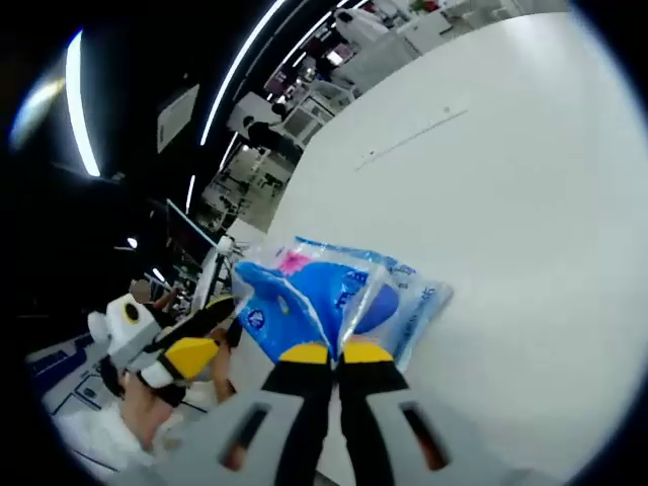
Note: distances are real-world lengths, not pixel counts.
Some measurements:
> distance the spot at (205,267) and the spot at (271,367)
approximately 61.8 centimetres
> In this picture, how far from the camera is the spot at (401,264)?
approximately 24.9 centimetres
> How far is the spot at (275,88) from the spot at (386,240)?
approximately 375.8 centimetres
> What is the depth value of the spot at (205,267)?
approximately 78.5 centimetres
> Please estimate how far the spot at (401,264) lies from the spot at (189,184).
approximately 630.9 centimetres
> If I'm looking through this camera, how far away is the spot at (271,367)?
approximately 35.9 centimetres
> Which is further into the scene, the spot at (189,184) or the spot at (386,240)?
the spot at (189,184)
